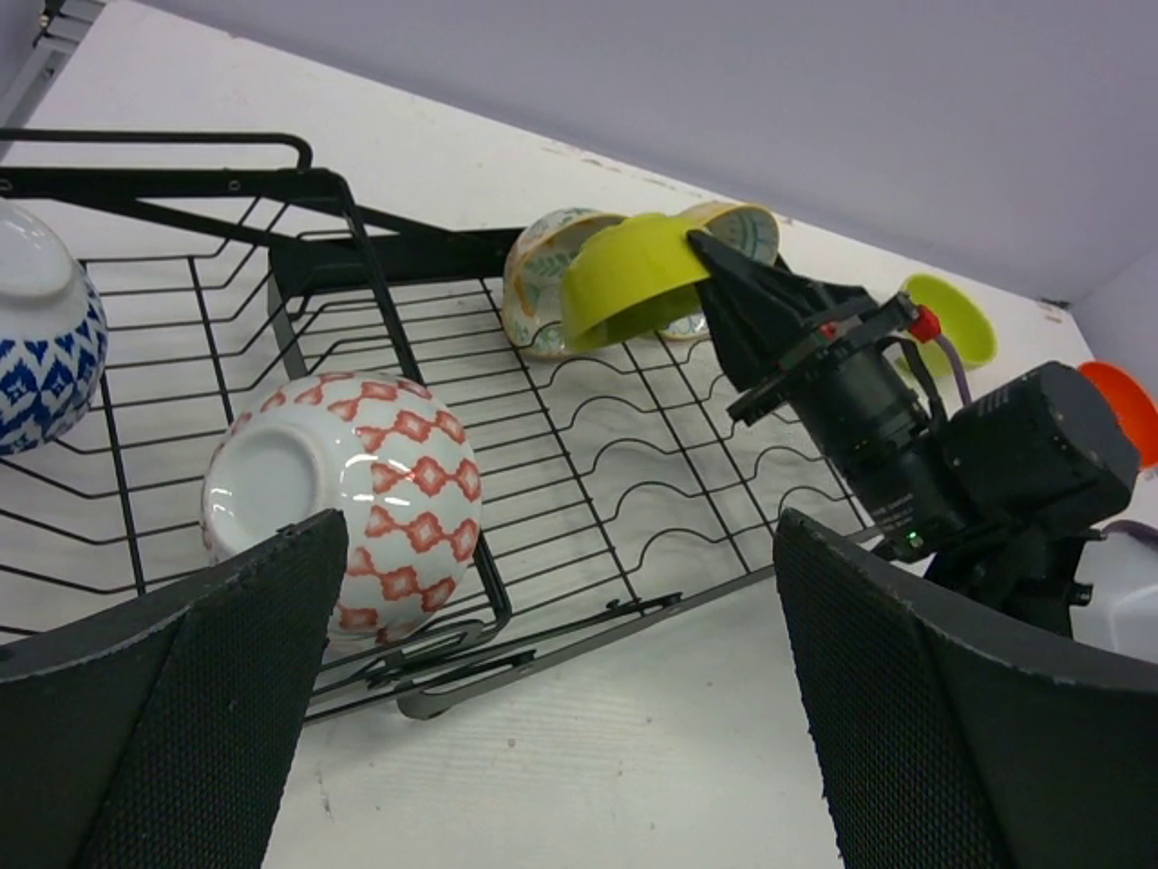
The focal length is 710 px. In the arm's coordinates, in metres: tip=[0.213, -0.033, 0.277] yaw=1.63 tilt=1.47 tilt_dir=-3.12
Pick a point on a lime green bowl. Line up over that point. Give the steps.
Lime green bowl: at (634, 279)
Going straight down, the gripper lands at: (376, 783)
Offset right in the image ≈ 0.072 m
Offset up in the image ≈ 0.215 m
Image right, in the arm's axes = (cos(yaw), sin(yaw)) = (cos(1.63), sin(1.63)) = (-0.059, 0.998)
Image up, in the arm's axes = (-sin(yaw), cos(yaw)) = (-0.998, -0.059)
Move = offset right × image right + offset up × image up = 0.072 × (-0.059, 0.998) + 0.215 × (-0.998, -0.059) = (-0.219, 0.059) m
New position = tip + move = (0.213, -0.033) + (-0.219, 0.059) = (-0.006, 0.026) m
Distance to move = √((-0.219)² + 0.059²) = 0.227 m
Lined up to begin with (within 0.02 m)? 0.227 ≥ 0.02, so no
